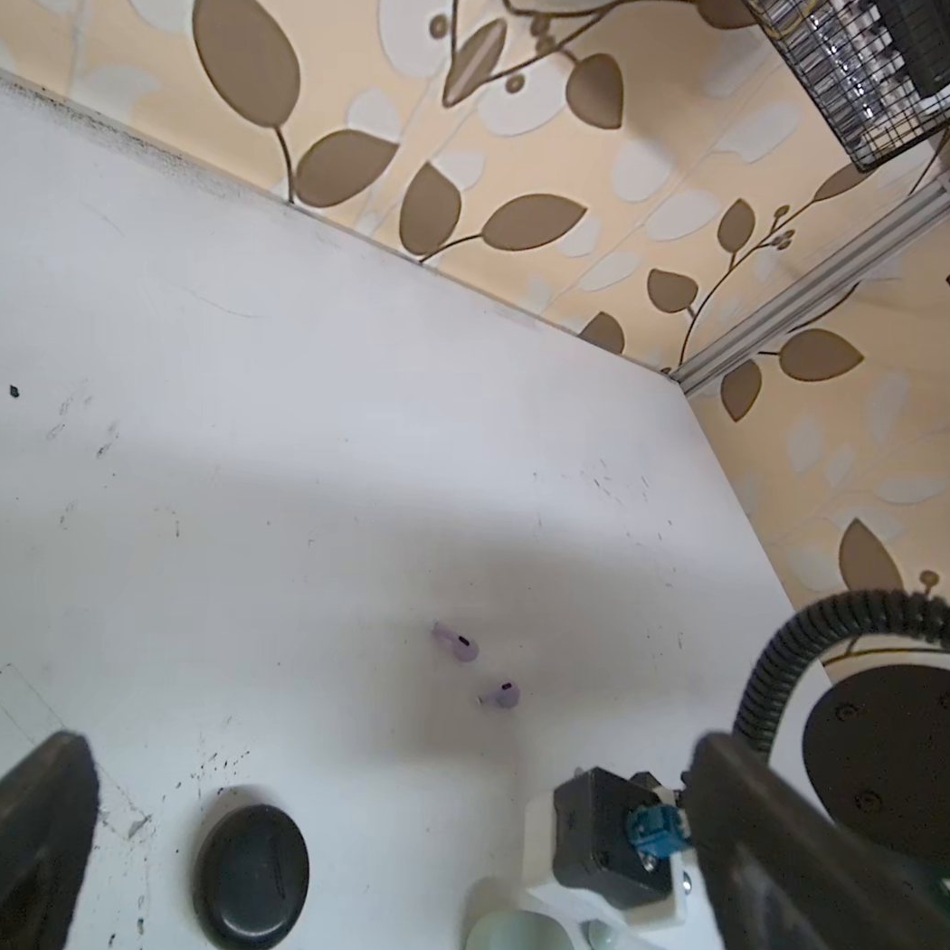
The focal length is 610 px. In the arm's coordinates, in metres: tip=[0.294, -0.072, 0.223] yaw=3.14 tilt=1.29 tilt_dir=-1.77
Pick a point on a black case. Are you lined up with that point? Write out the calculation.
Black case: at (251, 877)
Where the gripper would land if it went straight down: (58, 935)
Offset right in the picture: about 0.064 m
Offset up in the picture: about 0.018 m
Picture right, in the arm's axes = (cos(yaw), sin(yaw)) = (cos(3.14), sin(3.14)) = (-1.000, 0.002)
Picture up, in the arm's axes = (-sin(yaw), cos(yaw)) = (-0.002, -1.000)
Move = offset right * picture right + offset up * picture up = 0.064 * (-1.000, 0.002) + 0.018 * (-0.002, -1.000) = (-0.064, -0.018) m
Target = tip + move = (0.294, -0.072) + (-0.064, -0.018) = (0.230, -0.090) m
Length of the move = sqrt((-0.064)^2 + (-0.018)^2) = 0.066 m
Lined up (within 0.02 m)? 0.066 >= 0.02, so no
